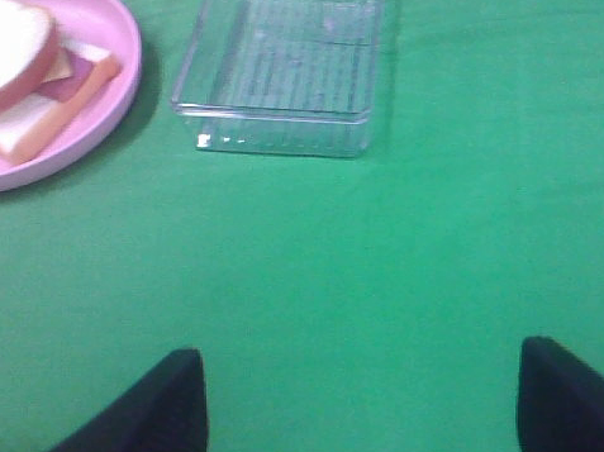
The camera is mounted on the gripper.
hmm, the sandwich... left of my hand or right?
Left

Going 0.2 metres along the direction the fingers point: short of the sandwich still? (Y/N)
Y

